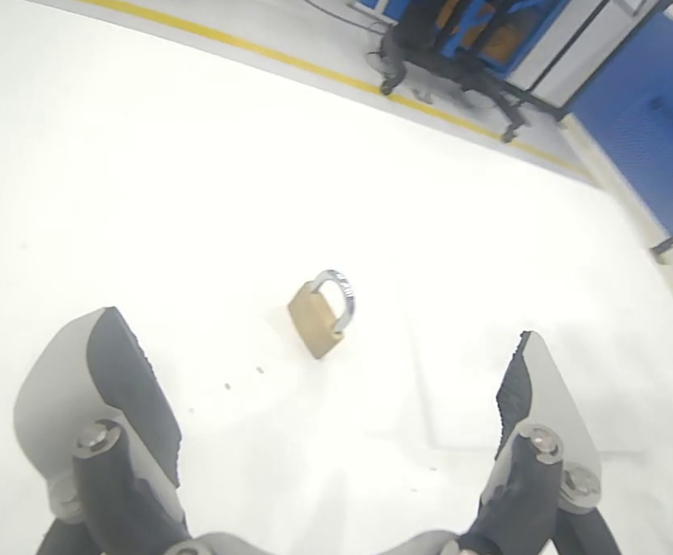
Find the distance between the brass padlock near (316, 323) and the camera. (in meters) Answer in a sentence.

The camera is separated from the brass padlock near (316, 323) by 0.256 meters.

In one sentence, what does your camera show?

A padlock with a silver shackle lies on a white surface between the two open fingers of my gripper.

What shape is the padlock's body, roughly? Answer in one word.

Rectangular

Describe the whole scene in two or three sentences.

My open gripper fingers reach in from the bottom of the view over a white surface with a single brass-coloured padlock lying on it. Beyond the surface there is a pale floor with a yellow line and a dark wheeled base. Blue panels can be seen in the background at the top right.

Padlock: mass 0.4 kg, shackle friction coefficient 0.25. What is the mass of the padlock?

0.4 kg

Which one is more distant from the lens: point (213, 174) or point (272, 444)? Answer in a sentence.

Between point (213, 174) and point (272, 444), the object deeper in the scene is point (213, 174).

